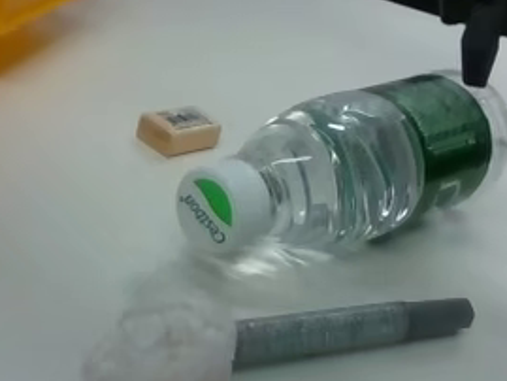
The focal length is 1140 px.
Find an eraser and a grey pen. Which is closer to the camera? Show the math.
Eraser: at (176, 131), depth ≈ 49.6 cm
Grey pen: at (349, 332), depth ≈ 39.1 cm
Comparison: 39.1 < 49.6
Closer: grey pen
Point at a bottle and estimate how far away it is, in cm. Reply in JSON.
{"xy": [362, 161], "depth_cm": 42.7}
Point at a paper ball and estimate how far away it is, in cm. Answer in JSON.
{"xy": [161, 363], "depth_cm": 32.0}
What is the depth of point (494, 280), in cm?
47.4
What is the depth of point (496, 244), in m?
0.503
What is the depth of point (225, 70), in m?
0.611
